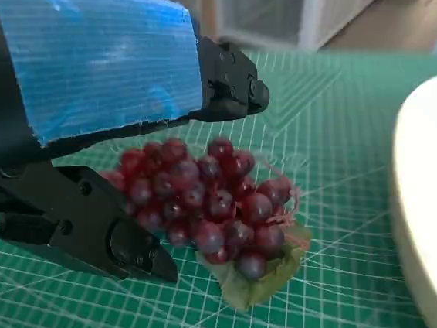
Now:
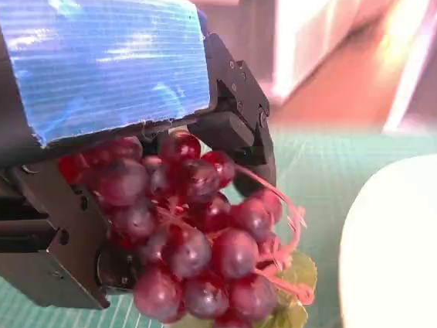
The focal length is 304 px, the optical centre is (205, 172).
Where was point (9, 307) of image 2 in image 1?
hidden
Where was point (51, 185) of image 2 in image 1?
on the gripper
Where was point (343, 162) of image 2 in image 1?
[383, 84]
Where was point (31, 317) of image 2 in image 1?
hidden
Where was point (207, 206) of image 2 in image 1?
moved
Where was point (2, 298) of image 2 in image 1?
hidden
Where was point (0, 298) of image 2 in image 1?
hidden
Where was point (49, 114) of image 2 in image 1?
on the gripper
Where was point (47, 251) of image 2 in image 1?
on the gripper
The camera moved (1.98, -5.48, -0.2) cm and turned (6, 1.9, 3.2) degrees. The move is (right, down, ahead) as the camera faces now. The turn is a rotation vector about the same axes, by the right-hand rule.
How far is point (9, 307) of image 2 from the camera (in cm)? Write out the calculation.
Same point in image 1: hidden, so can't triangulate
Depth by eye: about 24.0 cm
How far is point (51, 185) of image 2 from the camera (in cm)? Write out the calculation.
Same point in image 1: it moves with the camera, so can't triangulate
Depth by eye: about 7.3 cm
